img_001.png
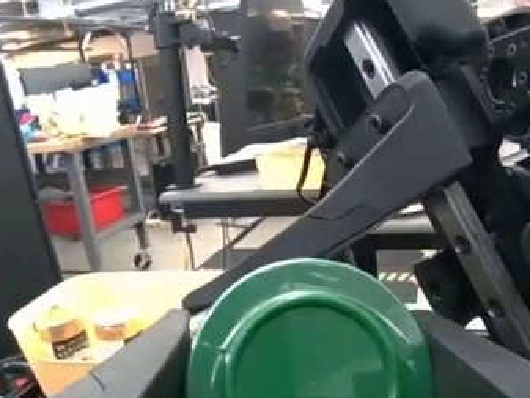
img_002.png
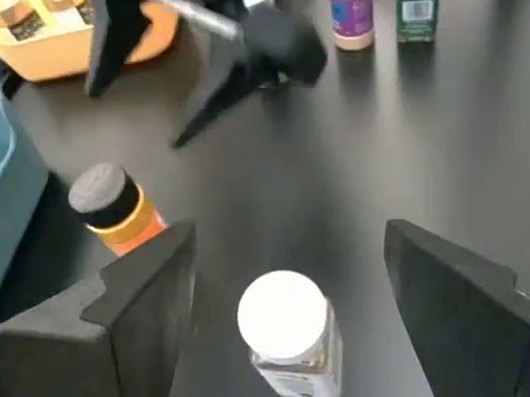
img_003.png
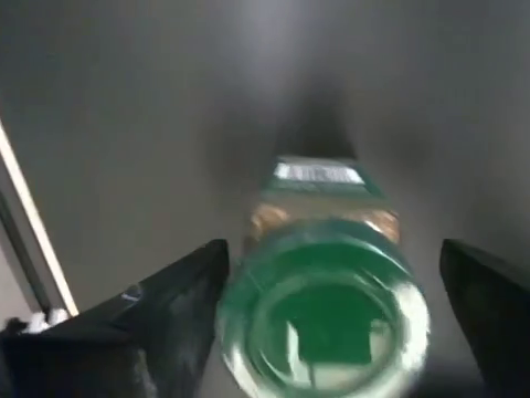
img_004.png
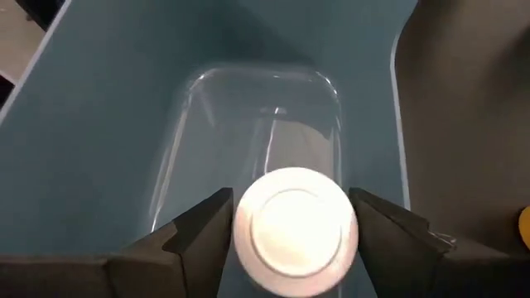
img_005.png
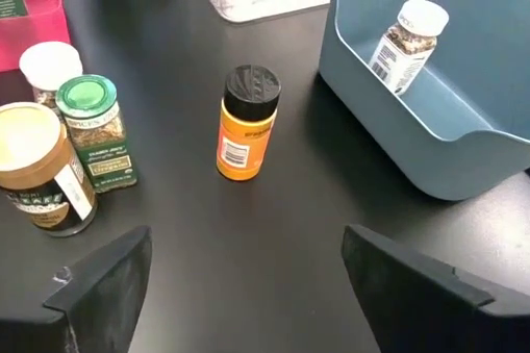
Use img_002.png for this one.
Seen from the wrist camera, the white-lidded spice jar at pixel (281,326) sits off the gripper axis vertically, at 9.4 cm down.
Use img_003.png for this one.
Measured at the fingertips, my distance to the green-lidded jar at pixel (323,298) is 4.5 cm.
